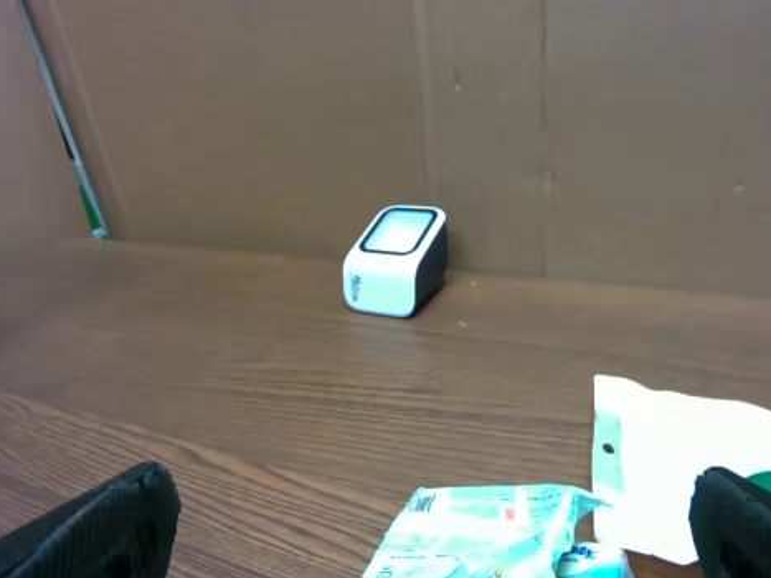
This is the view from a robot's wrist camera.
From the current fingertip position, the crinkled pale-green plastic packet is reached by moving 1.9 centimetres to the right, 14.6 centimetres down and 11.7 centimetres forward.
